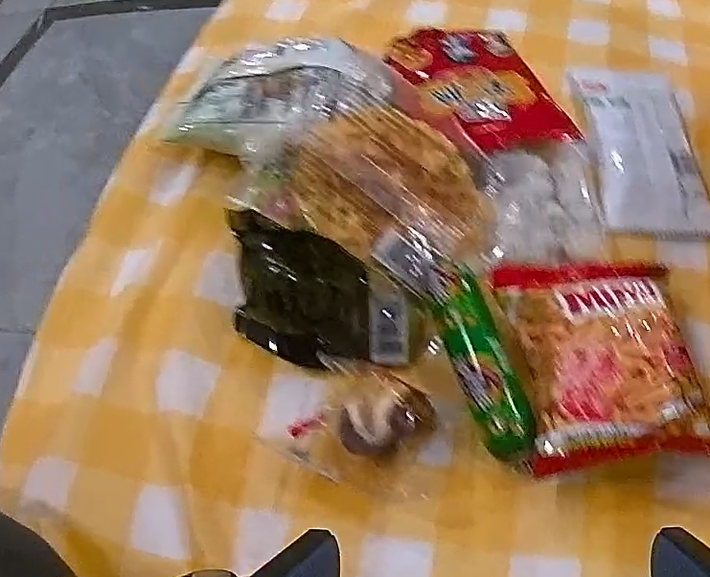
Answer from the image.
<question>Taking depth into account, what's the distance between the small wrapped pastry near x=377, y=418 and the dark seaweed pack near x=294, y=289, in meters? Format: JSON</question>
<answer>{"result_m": 0.07}</answer>
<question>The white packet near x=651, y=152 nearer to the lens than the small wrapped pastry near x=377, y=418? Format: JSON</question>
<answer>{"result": false}</answer>
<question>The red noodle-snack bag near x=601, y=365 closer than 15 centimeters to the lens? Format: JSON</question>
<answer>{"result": false}</answer>
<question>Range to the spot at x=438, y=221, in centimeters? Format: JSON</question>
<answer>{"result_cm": 32}</answer>
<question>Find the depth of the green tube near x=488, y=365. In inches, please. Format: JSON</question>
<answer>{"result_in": 11}</answer>
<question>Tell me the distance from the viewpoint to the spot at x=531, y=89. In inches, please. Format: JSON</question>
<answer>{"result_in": 15}</answer>
